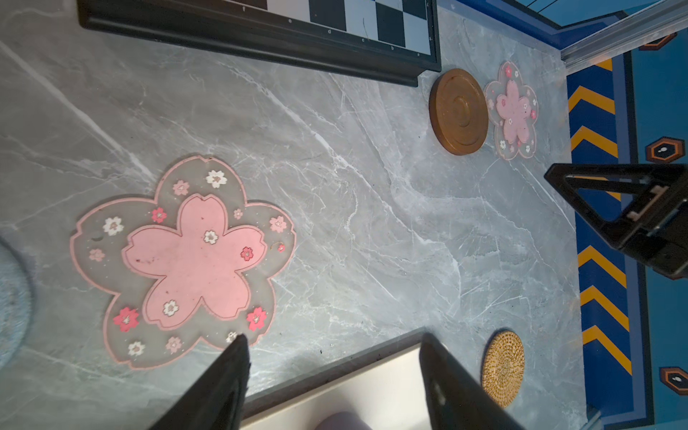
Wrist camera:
Prompt: From where the camera is, is the point at column 329, row 44 the more distant one compared to the point at column 403, row 182? Write 1 for yes and 0 for no.
Response: 0

Prompt: What distance separates the point at column 403, row 182 from the point at column 280, row 301?
Response: approx. 188 mm

Prompt: Find the depth of the point at column 215, row 17.
Response: approx. 175 mm

